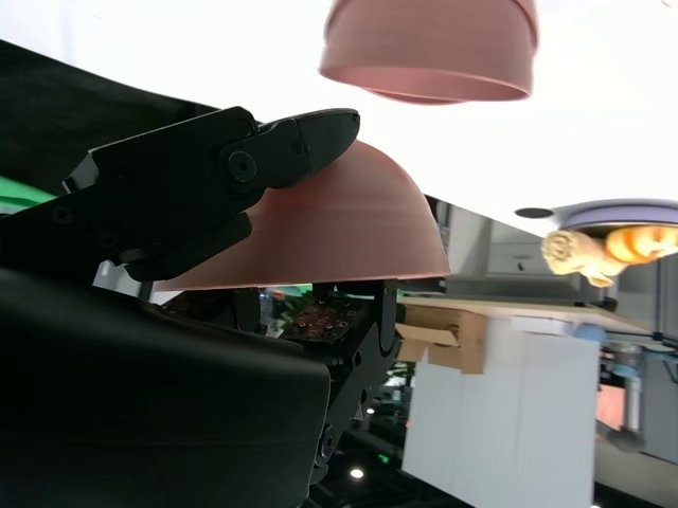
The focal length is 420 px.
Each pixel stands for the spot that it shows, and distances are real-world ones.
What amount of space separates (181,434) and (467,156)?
50.9 cm

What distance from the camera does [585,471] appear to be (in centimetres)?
172.6

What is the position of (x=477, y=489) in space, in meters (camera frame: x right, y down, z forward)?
(0.672, 1.158, 2.056)

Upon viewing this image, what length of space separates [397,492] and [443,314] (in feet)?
10.17

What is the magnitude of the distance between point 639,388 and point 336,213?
94.29 inches

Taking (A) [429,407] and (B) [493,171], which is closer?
(B) [493,171]

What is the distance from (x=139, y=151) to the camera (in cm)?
8.1

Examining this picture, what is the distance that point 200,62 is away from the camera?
0.39 metres

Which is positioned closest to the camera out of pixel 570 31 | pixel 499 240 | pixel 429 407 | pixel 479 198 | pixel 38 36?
pixel 570 31

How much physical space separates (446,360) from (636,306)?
2.924ft

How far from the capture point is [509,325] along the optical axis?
206.3cm

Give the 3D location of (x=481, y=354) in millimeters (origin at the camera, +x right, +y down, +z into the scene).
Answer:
(705, 493, 2107)

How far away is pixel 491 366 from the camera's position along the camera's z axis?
2100 mm

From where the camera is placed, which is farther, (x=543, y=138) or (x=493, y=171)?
(x=493, y=171)

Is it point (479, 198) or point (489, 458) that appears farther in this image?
point (489, 458)

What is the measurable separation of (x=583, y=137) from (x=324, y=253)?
41.5 centimetres

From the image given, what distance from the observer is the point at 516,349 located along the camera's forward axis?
6.634ft

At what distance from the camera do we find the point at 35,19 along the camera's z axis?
35.5 centimetres

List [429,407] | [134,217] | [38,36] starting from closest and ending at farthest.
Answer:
1. [134,217]
2. [38,36]
3. [429,407]

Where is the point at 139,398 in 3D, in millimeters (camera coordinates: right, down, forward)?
(-32, 23, 66)

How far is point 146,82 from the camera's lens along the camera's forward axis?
1.458ft

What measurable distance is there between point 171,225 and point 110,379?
0.111 ft

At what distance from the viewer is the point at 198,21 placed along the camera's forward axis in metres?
0.33
